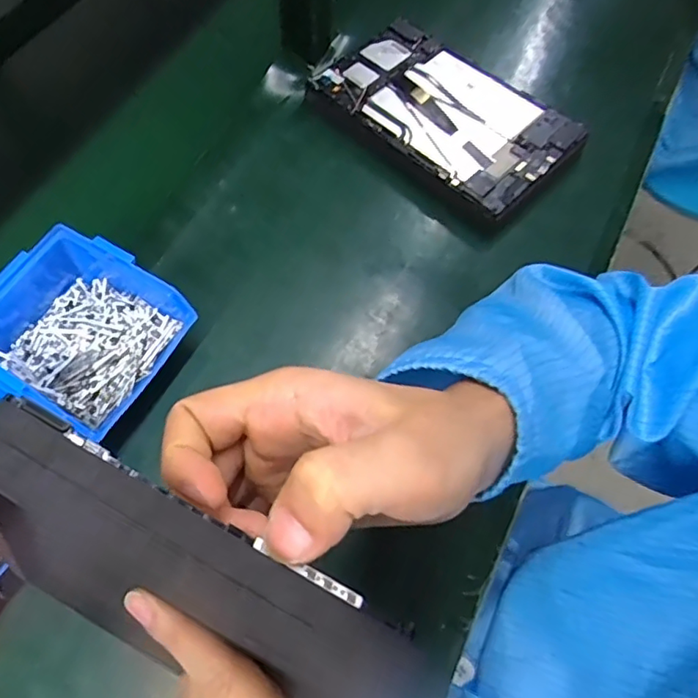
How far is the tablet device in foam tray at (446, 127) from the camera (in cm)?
55.2
